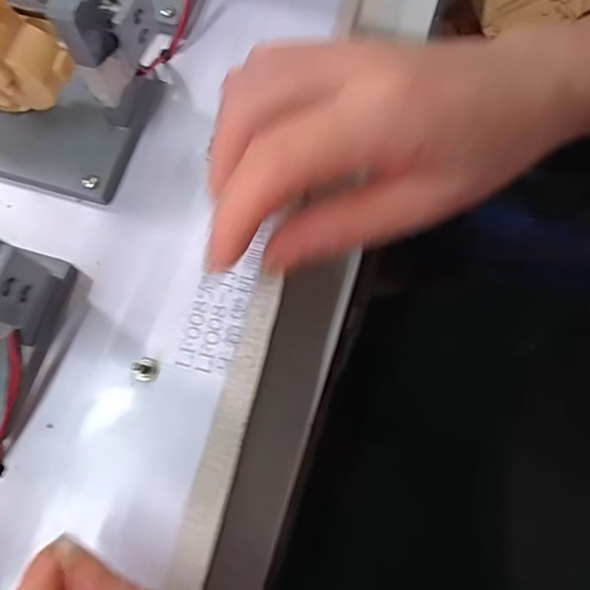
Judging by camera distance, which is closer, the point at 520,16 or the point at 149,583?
the point at 149,583

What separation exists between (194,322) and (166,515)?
67 mm

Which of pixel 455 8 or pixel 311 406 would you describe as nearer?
pixel 311 406

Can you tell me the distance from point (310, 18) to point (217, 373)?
6.94 inches

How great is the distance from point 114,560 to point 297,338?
136mm

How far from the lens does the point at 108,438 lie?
21.1 cm

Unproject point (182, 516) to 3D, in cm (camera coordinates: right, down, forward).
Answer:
(-4.2, 7.5, 20.8)

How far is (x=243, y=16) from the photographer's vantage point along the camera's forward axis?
25.7 centimetres

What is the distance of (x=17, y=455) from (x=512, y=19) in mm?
588

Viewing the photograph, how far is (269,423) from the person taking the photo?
29.4 centimetres

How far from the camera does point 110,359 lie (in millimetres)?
217

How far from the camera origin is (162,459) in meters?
0.21

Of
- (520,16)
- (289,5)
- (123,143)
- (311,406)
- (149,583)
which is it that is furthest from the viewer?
(520,16)

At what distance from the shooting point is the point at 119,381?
0.708 ft

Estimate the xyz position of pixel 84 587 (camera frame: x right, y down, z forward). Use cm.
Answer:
(-6.1, 8.0, 16.9)

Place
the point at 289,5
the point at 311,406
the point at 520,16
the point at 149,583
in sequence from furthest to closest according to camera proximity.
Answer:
the point at 520,16 > the point at 311,406 > the point at 289,5 > the point at 149,583

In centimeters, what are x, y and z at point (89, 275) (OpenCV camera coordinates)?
(-8.8, -0.9, 22.3)

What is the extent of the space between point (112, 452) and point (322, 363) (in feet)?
0.41

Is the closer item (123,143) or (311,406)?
(123,143)

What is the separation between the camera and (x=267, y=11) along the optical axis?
0.26 metres

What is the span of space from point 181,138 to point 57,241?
0.235 ft

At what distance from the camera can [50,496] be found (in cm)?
20.6

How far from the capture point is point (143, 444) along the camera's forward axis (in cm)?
21.2
